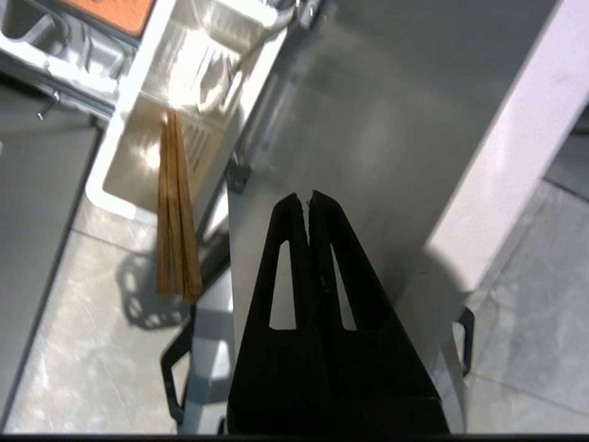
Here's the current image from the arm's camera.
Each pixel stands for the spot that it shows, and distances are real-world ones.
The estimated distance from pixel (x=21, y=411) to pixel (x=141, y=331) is 392 mm.
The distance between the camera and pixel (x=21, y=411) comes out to 966 mm.
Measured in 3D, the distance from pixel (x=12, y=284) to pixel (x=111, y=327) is 382 mm.
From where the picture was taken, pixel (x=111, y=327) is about 938 mm away.
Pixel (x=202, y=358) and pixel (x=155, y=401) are 443 mm apart.
